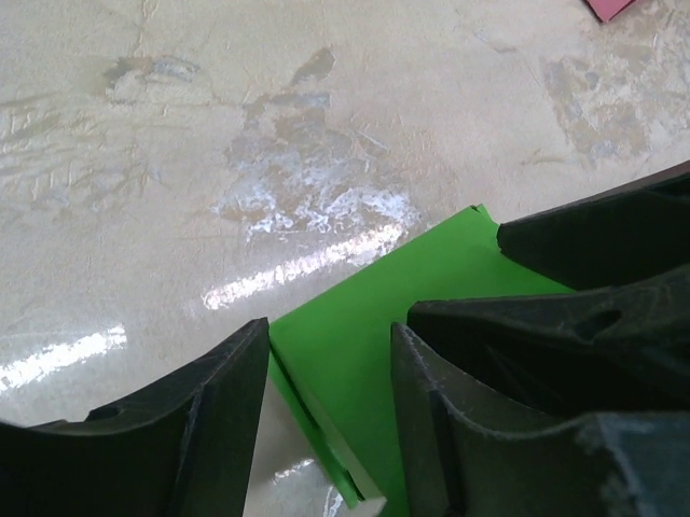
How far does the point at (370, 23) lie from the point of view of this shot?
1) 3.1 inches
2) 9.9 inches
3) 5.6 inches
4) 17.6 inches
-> 2)
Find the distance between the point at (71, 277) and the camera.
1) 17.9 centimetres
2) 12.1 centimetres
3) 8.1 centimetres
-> 1)
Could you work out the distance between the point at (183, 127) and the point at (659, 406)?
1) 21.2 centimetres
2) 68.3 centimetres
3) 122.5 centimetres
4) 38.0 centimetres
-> 1)
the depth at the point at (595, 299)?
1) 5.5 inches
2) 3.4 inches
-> 2)
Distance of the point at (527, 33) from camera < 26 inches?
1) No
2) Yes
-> 2)
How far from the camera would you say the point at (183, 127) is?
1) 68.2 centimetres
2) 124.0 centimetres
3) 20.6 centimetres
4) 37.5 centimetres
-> 3)
